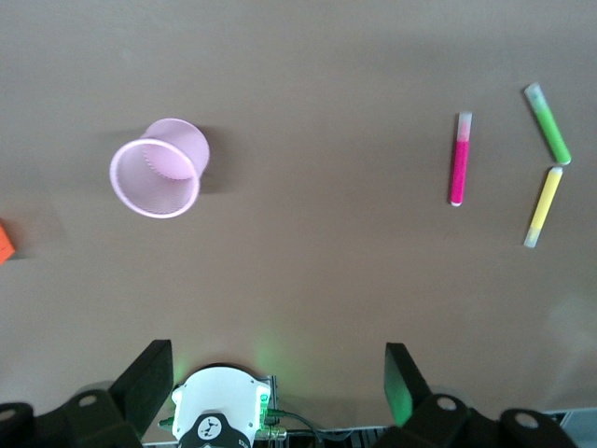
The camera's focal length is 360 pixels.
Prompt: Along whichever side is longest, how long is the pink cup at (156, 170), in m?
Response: Around 0.123 m long.

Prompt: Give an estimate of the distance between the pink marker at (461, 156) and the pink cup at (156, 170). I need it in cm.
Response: Close to 40.3 cm.

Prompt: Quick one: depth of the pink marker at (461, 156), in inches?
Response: 19.1 in, roughly.

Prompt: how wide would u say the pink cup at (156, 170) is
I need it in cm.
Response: My estimate is 8.6 cm.

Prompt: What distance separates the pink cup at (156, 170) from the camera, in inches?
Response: About 18.2 in.

